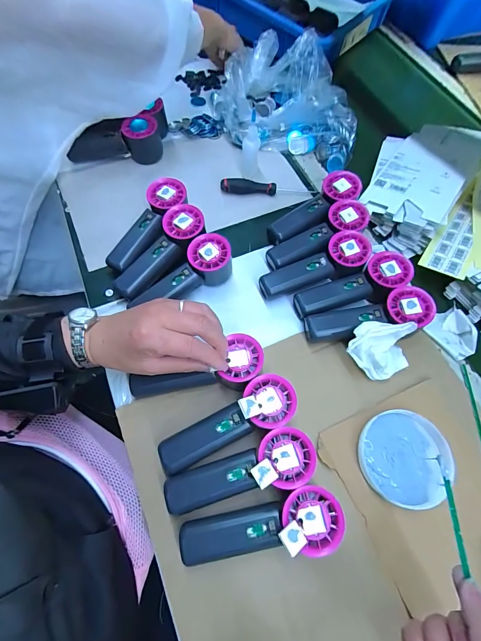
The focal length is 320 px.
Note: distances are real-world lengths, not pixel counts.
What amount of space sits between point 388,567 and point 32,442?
403 mm

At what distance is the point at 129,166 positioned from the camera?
0.54 m

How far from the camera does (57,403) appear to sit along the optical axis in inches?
12.83

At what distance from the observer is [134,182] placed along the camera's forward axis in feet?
1.73

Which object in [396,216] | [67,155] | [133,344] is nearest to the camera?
[133,344]

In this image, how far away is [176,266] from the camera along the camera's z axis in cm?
42.7

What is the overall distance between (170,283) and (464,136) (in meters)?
0.59

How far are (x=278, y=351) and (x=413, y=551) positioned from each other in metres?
0.25

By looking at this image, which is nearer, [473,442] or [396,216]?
[473,442]

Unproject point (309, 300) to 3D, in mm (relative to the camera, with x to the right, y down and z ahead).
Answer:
(92, -27, 424)

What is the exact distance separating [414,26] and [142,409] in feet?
3.44

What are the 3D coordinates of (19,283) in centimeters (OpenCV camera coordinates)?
(-44.3, -7.4, 63.6)

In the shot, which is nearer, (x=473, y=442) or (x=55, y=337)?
(x=55, y=337)

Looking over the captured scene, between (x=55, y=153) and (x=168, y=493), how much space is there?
1.695ft

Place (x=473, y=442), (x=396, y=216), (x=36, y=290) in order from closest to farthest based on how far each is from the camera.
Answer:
(x=473, y=442)
(x=396, y=216)
(x=36, y=290)

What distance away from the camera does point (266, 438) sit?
32.4 centimetres

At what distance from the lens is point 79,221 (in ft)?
1.67

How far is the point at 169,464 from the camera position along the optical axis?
32.8 centimetres

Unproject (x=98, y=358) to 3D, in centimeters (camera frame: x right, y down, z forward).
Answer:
(-14.8, 3.9, 33.0)

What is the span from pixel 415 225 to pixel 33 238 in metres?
0.66

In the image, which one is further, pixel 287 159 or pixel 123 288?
pixel 287 159

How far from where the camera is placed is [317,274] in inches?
17.22

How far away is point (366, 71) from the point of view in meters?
0.81
